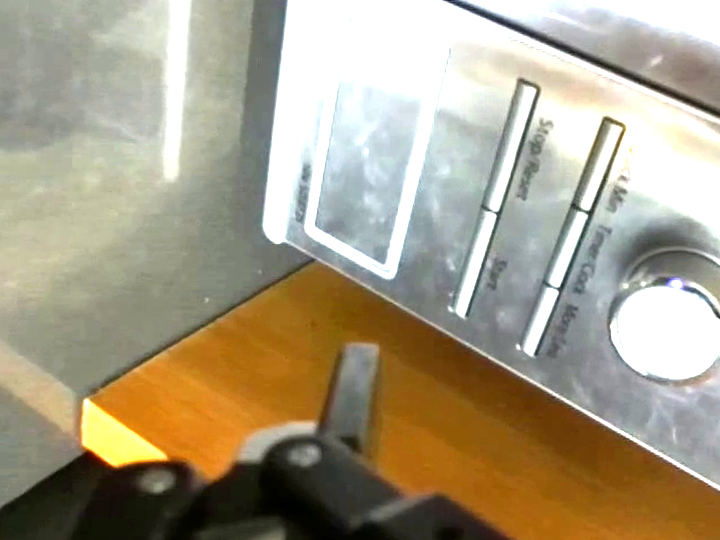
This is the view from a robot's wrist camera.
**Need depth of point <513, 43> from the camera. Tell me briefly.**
Along the camera's viewing axis, point <513, 43> is 18.7 cm out.

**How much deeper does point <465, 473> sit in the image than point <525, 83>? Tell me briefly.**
Seen from the camera, point <465, 473> lies further off than point <525, 83> by about 6.8 cm.

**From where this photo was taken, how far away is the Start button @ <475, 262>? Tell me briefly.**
Looking through the camera, the Start button @ <475, 262> is about 21.6 cm away.

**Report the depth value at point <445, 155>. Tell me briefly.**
Point <445, 155> has a depth from the camera of 21.0 cm.

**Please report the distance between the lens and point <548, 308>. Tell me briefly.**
Measured from the camera, point <548, 308> is 20.6 cm away.

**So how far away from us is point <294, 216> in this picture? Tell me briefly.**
Point <294, 216> is at a depth of 25.2 cm.

